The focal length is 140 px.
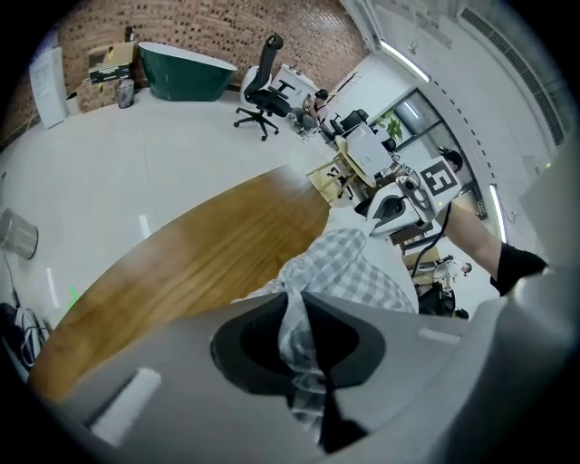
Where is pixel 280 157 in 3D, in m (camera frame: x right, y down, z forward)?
(-0.162, -0.941, 1.716)

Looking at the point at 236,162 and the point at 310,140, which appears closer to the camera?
the point at 236,162

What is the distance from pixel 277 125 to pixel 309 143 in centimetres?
72.4

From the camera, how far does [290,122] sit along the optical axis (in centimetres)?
241.7

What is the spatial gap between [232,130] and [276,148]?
0.636 meters

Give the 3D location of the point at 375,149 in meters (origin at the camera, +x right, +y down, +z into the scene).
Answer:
(0.691, -0.655, 0.952)

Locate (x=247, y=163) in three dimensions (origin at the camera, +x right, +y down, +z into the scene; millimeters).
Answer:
(-474, -679, 1342)

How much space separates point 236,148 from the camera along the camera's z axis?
52.39 inches

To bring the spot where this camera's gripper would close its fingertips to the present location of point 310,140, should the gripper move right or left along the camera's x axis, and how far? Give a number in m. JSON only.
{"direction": "right", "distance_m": 0.357}

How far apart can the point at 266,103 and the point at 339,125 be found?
2.576 m

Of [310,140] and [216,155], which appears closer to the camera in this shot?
[216,155]

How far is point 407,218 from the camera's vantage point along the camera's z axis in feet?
0.628

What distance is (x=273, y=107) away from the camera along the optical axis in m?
1.345

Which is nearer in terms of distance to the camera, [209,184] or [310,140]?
[209,184]

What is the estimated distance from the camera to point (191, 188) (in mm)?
910

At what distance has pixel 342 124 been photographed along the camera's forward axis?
3049 mm

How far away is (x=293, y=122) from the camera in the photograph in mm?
2489

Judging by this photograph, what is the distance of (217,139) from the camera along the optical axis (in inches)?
48.12

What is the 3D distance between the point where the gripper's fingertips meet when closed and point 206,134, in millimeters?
1737

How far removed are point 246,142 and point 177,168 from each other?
0.869 metres

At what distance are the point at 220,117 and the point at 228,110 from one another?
0.988 feet

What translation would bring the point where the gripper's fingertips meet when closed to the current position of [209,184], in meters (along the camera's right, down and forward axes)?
(-0.695, -0.412, 0.904)

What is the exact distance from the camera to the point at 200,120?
116.0 centimetres

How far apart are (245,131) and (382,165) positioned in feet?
5.385
